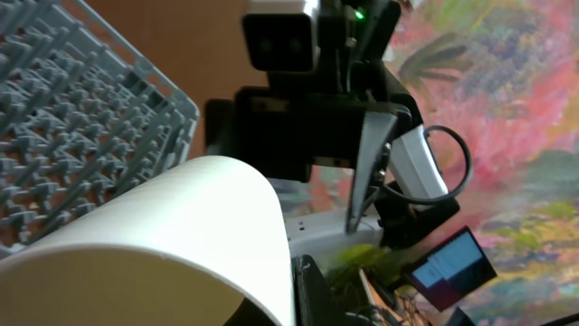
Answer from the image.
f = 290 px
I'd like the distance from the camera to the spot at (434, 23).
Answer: approx. 36.4 in
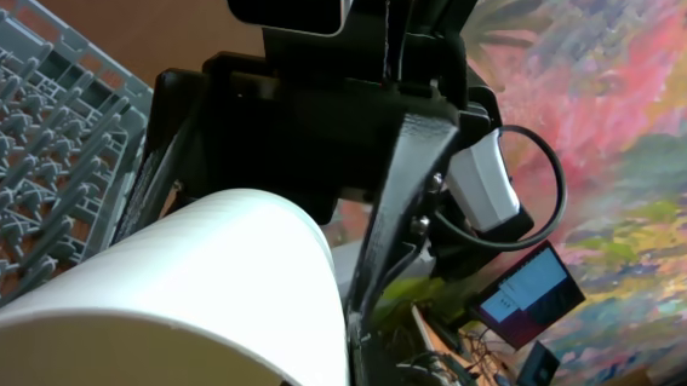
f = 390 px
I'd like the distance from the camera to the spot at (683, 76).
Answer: approx. 47.9 in
